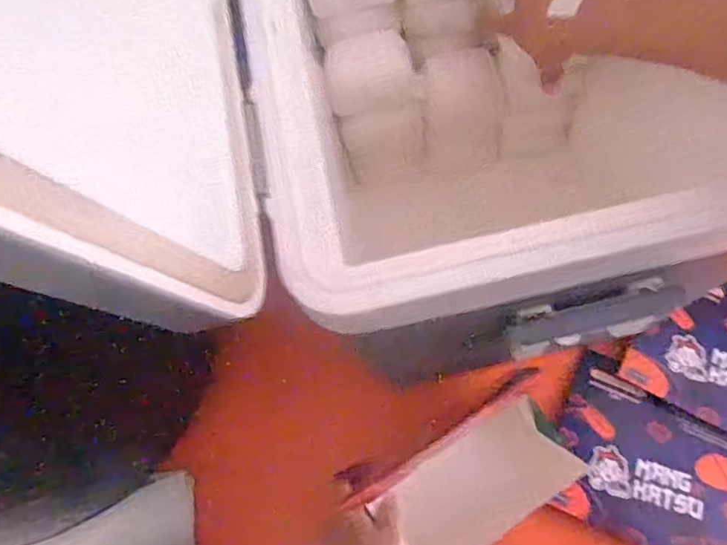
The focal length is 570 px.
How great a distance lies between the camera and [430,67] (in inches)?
21.21

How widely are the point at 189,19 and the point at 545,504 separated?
1.618 feet

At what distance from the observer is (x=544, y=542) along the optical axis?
51.4 cm

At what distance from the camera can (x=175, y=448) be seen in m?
0.586

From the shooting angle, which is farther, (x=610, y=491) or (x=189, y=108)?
(x=610, y=491)

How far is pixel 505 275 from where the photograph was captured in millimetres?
309

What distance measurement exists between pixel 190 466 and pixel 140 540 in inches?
2.93

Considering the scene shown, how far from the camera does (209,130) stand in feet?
0.942

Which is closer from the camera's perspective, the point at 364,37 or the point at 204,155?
the point at 204,155

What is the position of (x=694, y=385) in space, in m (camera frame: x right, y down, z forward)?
(0.330, 0.113, 0.548)

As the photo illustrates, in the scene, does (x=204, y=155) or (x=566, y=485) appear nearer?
(x=204, y=155)

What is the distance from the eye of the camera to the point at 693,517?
50.6 cm

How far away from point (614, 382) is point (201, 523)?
1.413 feet

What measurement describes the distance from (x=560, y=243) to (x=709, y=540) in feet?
1.240

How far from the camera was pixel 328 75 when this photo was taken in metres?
0.519

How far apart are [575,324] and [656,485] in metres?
0.164

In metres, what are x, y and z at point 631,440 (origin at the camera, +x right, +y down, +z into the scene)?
(0.261, 0.163, 0.542)

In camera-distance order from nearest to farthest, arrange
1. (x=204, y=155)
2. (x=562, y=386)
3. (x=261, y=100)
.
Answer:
(x=204, y=155) < (x=261, y=100) < (x=562, y=386)

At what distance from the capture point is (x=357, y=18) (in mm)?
503

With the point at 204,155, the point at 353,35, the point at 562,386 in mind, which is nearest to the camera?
the point at 204,155

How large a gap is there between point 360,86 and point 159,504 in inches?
17.35

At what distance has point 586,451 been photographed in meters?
0.543

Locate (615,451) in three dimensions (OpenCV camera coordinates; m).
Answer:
(0.243, 0.173, 0.539)
